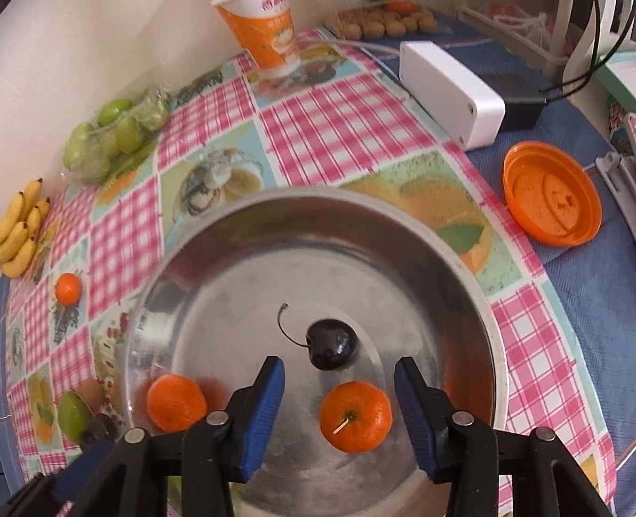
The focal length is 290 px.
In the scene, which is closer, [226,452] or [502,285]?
[226,452]

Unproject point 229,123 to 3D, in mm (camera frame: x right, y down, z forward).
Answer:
(-92, -140, 266)

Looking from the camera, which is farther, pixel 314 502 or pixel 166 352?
pixel 166 352

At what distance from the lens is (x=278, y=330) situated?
173 mm

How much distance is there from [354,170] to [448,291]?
11.5 cm

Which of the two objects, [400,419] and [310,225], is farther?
[310,225]

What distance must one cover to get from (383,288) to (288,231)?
0.227 feet

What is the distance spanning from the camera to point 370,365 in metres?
0.151

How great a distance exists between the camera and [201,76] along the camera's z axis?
0.348 m

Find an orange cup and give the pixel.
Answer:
[260, 27]

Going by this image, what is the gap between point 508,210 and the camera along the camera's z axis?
0.543 feet

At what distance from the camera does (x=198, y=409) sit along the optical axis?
0.479 ft

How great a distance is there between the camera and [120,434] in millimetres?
172

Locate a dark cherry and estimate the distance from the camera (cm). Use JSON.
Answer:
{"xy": [333, 344], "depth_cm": 14.0}

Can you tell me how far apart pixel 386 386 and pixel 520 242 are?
12.6 cm

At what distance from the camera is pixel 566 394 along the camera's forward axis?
0.111 m

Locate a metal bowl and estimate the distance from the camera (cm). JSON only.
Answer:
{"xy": [468, 285], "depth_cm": 12.3}

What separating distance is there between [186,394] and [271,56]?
1.068ft

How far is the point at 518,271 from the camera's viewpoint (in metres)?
0.149

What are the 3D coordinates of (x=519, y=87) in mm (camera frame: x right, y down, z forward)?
(162, -149, 166)
